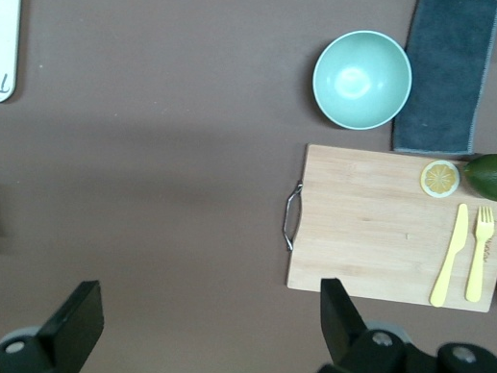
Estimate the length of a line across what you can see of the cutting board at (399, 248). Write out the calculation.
Actual size ≈ 23.5 cm
Opposite edges: (393, 300), (411, 156)
Apparent size = √((411 - 393)² + (300 - 156)²) = 145 px
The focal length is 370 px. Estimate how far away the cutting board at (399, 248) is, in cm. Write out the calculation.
Distance from the camera = focal length · actual size / apparent size = 370 · 23.5 / 145 = 60.0 cm
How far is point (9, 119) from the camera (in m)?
0.579
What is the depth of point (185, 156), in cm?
58.0
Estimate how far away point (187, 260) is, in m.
0.605
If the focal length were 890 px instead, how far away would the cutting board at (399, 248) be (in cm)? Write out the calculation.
Distance from the camera = focal length · actual size / apparent size = 890 · 23.5 / 145 = 144.2 cm
